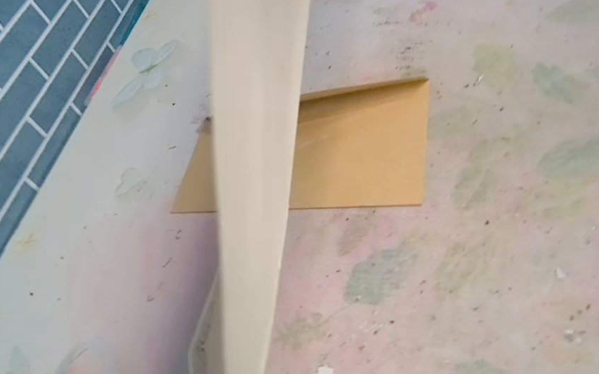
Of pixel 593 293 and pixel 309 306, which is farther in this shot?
pixel 309 306

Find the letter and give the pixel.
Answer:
(261, 49)

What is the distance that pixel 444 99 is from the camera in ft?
1.238

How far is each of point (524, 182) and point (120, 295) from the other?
1.037 ft

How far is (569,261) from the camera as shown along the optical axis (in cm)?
28.4

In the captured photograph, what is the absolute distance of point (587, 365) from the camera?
0.836 ft

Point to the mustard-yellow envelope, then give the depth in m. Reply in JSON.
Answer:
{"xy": [363, 151], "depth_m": 0.380}

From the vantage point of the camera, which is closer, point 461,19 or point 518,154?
point 518,154

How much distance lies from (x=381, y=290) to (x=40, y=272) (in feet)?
1.134

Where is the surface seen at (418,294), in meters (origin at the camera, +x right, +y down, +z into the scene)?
(0.068, 0.059, 0.303)

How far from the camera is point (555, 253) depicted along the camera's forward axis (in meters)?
0.288

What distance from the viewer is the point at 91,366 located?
36.8cm

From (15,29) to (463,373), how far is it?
60.0 cm

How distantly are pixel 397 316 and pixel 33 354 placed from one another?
1.031 ft

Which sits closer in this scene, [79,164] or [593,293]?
[593,293]

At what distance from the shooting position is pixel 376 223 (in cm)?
34.1

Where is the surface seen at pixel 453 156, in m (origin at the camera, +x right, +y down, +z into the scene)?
(0.103, -0.021, 0.347)

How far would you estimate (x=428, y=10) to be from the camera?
443 mm

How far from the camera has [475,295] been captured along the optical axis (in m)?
0.291
